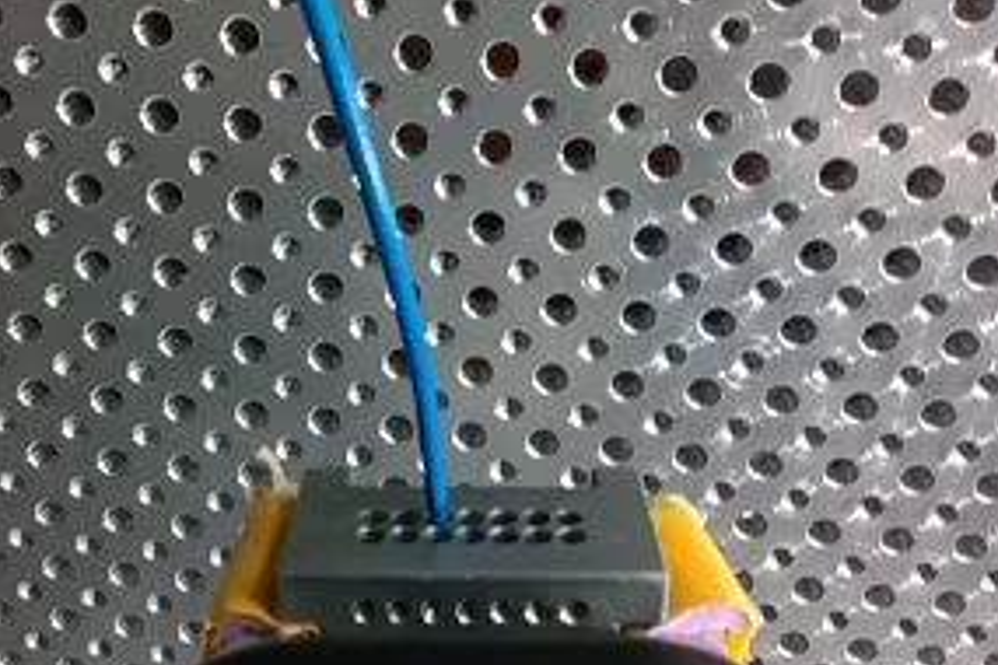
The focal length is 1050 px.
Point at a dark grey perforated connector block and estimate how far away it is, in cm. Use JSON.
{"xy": [548, 561], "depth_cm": 10.9}
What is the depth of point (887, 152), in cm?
24.5
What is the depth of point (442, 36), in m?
0.239
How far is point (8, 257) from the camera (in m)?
0.275
